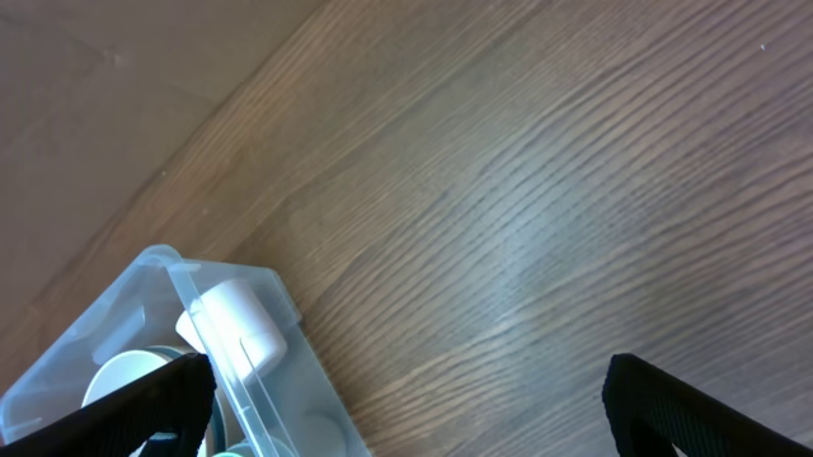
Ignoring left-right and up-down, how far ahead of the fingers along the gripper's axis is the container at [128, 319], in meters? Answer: 0.241 m
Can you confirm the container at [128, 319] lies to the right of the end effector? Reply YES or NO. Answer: NO
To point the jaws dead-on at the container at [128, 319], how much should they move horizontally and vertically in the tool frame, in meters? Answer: 0.260 m to the left, 0.168 m down
